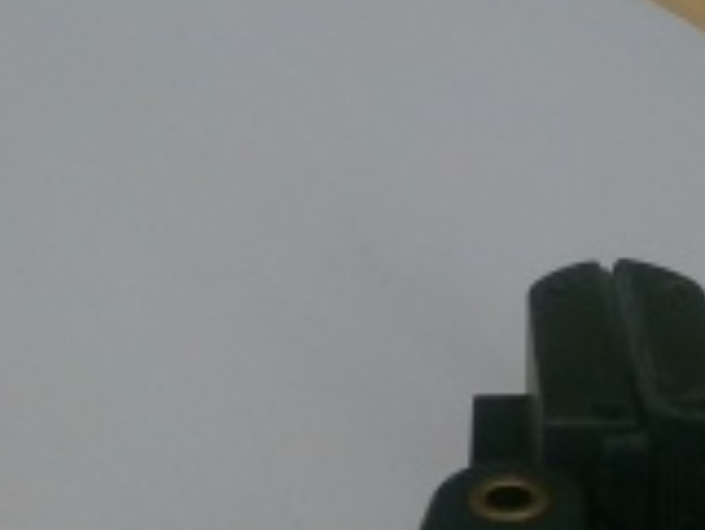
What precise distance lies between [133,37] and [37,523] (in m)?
0.172

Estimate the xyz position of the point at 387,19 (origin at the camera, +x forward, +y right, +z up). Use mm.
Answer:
(340, 13, 87)

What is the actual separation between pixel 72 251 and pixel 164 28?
0.096 meters

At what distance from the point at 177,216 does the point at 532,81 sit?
124 millimetres

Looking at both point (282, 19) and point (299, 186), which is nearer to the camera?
point (299, 186)

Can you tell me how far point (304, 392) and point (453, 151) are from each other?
95mm

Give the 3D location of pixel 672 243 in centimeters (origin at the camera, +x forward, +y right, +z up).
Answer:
(27.6, 9.6, 0.7)

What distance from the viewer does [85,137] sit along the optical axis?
316 mm

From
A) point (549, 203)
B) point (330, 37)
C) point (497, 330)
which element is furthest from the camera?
point (330, 37)

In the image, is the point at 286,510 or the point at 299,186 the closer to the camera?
the point at 286,510

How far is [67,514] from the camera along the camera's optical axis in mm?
242

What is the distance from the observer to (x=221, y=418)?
0.254 metres

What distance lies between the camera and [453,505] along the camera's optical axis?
0.230ft

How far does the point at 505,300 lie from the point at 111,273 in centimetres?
11.2

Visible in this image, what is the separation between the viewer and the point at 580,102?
0.312m

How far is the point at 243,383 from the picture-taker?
25.9cm

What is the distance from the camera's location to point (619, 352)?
3.33 inches

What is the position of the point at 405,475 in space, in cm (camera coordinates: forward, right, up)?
(24.0, 1.4, -5.3)

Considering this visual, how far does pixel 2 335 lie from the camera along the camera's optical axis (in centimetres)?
27.5

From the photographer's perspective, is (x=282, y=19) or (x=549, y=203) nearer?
(x=549, y=203)

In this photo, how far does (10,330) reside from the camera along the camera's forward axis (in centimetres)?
27.5

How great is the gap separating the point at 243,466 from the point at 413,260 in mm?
76

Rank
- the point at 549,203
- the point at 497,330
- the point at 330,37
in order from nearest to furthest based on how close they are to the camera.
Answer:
the point at 497,330 → the point at 549,203 → the point at 330,37
